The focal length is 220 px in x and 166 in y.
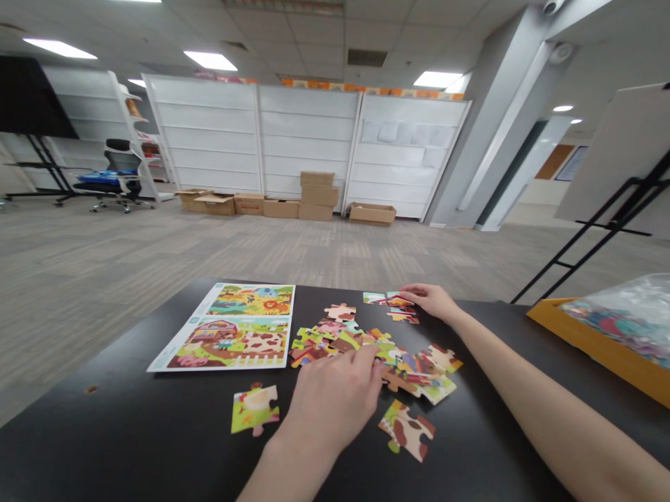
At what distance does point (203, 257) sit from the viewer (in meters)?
1.70

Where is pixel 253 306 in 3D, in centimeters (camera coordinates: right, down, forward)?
(-16.5, 14.8, 42.8)

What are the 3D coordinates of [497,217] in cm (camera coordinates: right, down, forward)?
(226.3, -62.8, 308.4)

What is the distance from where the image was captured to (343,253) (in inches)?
76.89

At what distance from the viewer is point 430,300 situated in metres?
0.43

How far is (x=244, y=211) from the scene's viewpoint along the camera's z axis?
2.86m

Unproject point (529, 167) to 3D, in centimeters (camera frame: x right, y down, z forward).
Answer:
(230.9, -132.0, 265.3)

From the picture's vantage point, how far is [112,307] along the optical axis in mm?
1116

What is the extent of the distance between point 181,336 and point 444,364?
1.388 feet

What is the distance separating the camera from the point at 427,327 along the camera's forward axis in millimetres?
430

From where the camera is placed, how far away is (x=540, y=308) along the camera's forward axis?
465 millimetres

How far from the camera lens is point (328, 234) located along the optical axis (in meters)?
2.38

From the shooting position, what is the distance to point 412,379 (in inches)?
11.60
